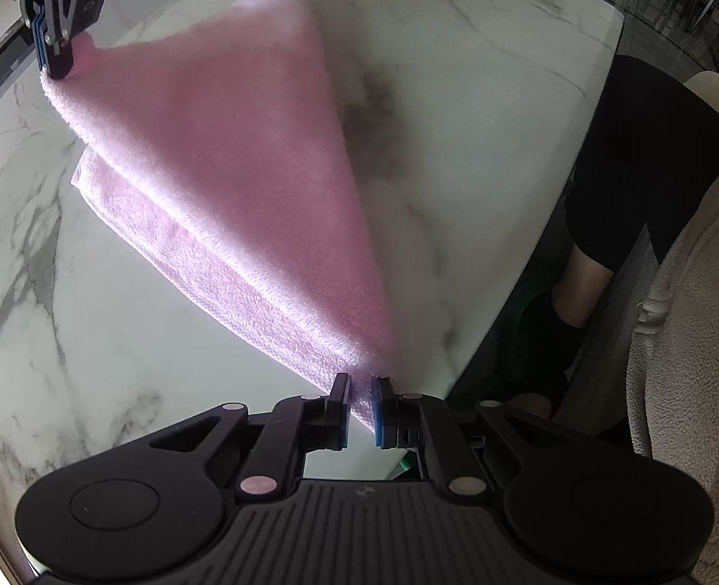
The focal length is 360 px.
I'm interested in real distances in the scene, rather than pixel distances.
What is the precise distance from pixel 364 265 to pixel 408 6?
298 millimetres

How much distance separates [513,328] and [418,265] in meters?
0.376

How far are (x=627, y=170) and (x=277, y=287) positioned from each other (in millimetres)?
397

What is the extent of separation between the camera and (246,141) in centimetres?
18.6

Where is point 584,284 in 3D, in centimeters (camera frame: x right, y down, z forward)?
(29.8, -1.1, 40.4)

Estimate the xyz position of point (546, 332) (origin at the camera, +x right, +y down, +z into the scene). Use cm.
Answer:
(25.6, 5.5, 43.8)

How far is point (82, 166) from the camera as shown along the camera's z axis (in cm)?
22.7

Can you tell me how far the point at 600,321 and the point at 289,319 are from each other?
0.399 m

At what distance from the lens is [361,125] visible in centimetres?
22.0

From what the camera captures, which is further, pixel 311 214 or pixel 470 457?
pixel 311 214

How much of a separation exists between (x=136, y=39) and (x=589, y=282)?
0.685m

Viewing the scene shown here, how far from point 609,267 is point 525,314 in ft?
0.483

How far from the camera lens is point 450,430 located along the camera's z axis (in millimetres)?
83

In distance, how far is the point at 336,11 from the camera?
10.86 inches

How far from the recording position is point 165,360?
180 millimetres

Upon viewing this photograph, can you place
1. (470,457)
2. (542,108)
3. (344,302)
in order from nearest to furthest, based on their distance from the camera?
(470,457)
(344,302)
(542,108)

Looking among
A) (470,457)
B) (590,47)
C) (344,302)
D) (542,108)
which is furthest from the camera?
(590,47)

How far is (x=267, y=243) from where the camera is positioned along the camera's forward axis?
17.4cm

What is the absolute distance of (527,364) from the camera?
0.450m

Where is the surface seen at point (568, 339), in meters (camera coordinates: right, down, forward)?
(0.275, 0.061, 0.410)

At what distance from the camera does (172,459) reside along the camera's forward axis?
6.2cm

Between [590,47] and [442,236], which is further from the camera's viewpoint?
[590,47]

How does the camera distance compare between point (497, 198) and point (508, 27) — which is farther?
point (508, 27)
